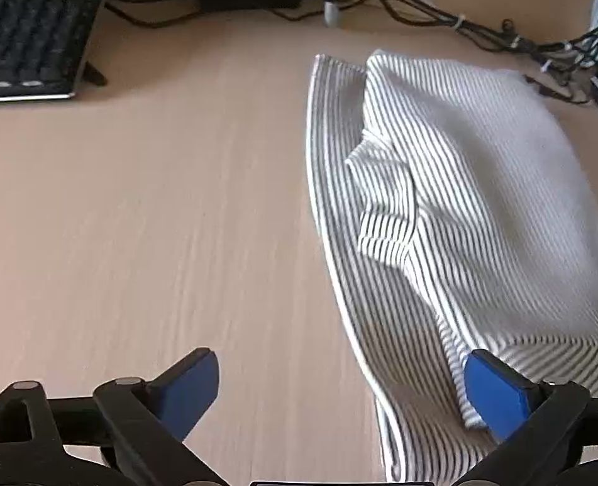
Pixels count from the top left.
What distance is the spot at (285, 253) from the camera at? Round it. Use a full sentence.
The spot at (285, 253) is at a depth of 25 cm.
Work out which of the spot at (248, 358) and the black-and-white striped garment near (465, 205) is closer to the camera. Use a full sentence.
Between the spot at (248, 358) and the black-and-white striped garment near (465, 205), the one closer to the camera is the spot at (248, 358).
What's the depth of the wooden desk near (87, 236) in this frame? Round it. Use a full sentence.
Judging by eye, the wooden desk near (87, 236) is 24 cm from the camera.
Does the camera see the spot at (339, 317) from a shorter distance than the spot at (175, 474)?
No.
